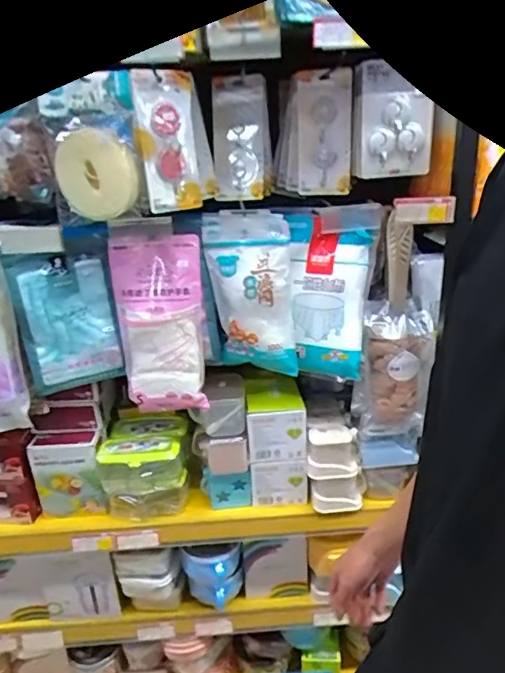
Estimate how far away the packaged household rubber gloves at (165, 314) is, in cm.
93.6
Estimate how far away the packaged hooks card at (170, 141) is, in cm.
81.6
